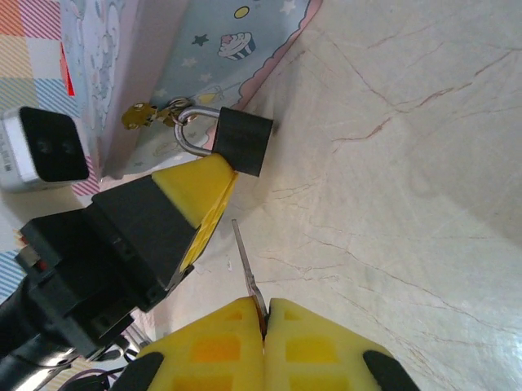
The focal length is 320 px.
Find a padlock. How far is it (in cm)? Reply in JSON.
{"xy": [242, 143], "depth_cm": 16.5}
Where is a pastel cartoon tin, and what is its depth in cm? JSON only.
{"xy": [236, 49], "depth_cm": 14.0}
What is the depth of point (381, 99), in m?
0.121
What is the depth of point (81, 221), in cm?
16.3
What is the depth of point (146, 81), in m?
0.137
